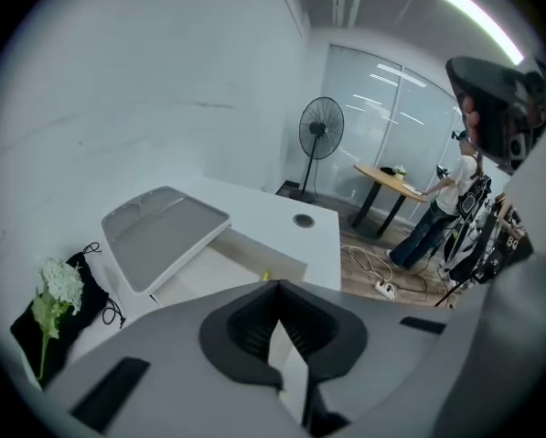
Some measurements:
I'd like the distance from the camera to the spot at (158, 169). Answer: I'd say 36.6 cm.
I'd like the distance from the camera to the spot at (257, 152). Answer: I'd say 99.7 cm.
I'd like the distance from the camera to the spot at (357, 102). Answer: I'd say 125.4 cm.
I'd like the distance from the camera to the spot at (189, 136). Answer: I'd say 42.7 cm.
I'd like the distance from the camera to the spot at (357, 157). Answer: I'd say 163.9 cm.
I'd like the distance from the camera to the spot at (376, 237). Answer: I'd say 142.8 cm.
